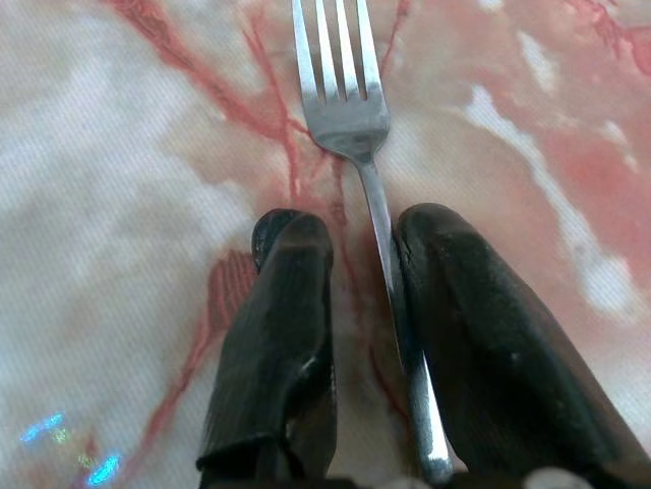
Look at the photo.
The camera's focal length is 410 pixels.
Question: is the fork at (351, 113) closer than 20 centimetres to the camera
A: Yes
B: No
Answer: A

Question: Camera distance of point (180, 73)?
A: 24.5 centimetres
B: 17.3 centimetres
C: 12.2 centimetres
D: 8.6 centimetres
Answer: C

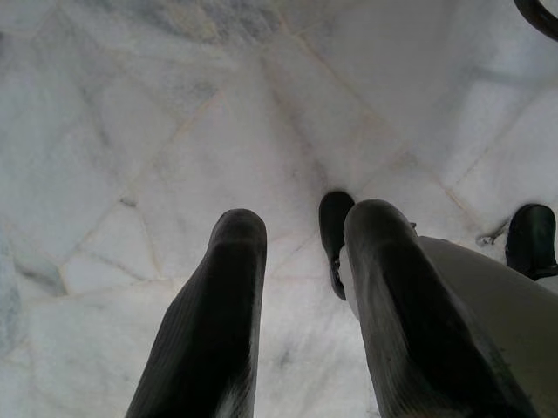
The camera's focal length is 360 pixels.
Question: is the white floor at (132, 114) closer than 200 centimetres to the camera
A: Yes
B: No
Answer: A

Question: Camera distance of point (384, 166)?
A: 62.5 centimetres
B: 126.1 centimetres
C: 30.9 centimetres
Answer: A

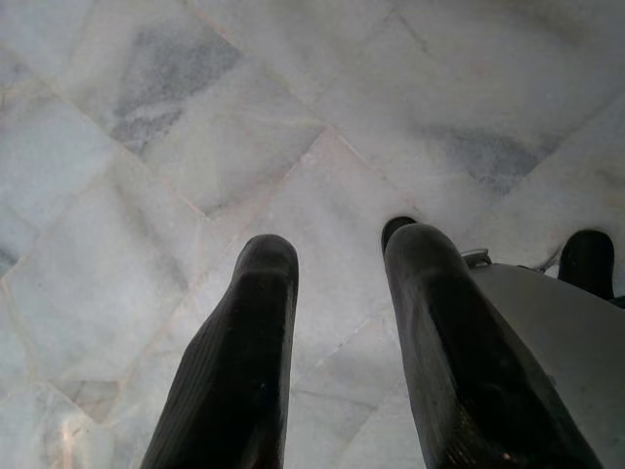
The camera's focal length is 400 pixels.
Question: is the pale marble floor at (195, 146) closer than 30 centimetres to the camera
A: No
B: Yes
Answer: A

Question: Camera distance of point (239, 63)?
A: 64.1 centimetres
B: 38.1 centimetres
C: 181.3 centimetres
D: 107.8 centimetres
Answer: A

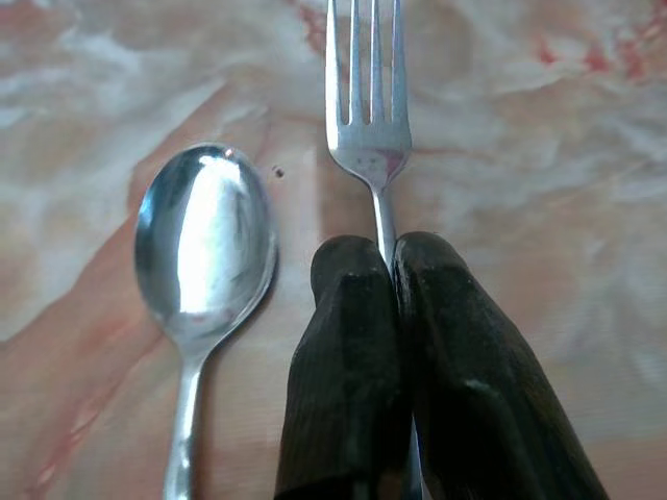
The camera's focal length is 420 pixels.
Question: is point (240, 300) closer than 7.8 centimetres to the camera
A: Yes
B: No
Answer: B

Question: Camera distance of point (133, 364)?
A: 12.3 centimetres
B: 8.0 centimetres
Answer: A

